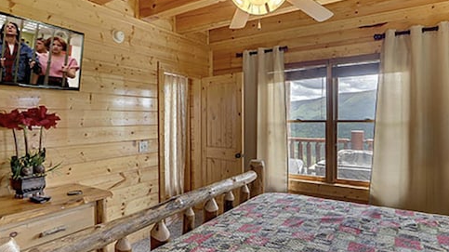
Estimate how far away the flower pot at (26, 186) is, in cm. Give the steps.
Edge pixels: (10, 186), (46, 183)
Physical size ≈ 25.5 cm
Apparent size = sqrt((46 - 10)^2 + (186 - 183)^2) = 36 px
Focal length ≈ 280 px
Depth = focal length * physical size / apparent size = 280 * 25.5 / 36 = 198.3 cm
